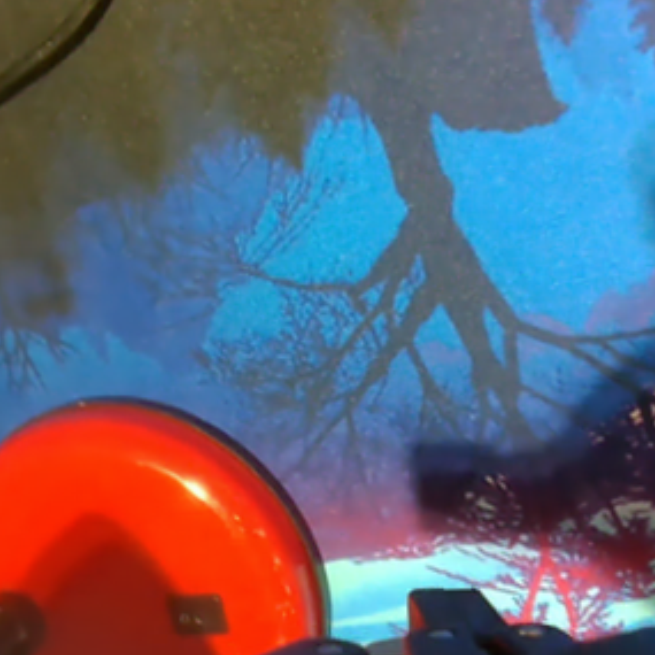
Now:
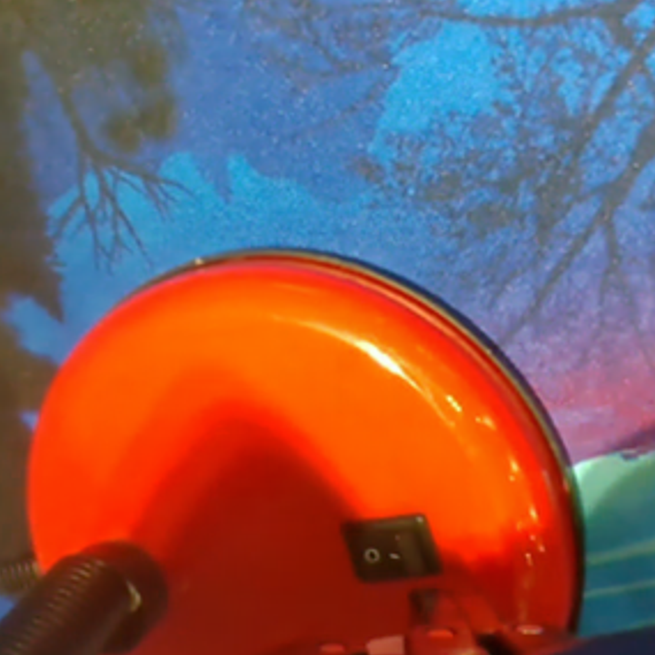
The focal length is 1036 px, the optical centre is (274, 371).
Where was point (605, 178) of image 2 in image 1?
[348, 389]
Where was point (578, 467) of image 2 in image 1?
[327, 565]
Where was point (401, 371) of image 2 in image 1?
[212, 493]
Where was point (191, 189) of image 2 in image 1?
[80, 352]
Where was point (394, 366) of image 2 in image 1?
[208, 489]
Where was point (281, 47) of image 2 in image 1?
[146, 272]
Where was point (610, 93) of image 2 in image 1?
[351, 338]
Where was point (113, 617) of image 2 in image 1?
[6, 646]
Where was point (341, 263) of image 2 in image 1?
[178, 418]
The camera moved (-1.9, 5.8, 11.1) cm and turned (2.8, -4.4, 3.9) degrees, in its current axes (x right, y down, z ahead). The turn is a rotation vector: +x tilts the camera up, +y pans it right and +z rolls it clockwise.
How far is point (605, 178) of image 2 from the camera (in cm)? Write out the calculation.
In image 1: (348, 389)
Lens distortion: small
Without the rotation = (348, 389) rotated by (-2.8, 4.4, -3.9) degrees = (432, 432)
Disparity in y = 432 - 178 = 254 px
Pixels from centre = 432 - 371 = 61 px
Depth = (focal length * move down - pixels from centre * move ahead) / disparity = (1036 * 5.8 - 61 * 11.1) / 254 = (6008.8 - 677.1) / 254 = 5331.7 / 254 = 21.0 cm
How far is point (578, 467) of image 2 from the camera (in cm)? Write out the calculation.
In image 1: (327, 565)
Lens distortion: small
Without the rotation = (327, 565) rotated by (-2.8, 4.4, -3.9) degrees = (423, 613)
Disparity in x = 423 - 578 = -155 px
Pixels from centre = 423 - 274 = 149 px
Depth = (focal length * move right - pixels from centre * move ahead) / disparity = (1036 * (-1.9) - 149 * 11.1) / (-155) = (-1968.4 - 1653.9) / (-155) = -3622.3 / (-155) = 23.4 cm
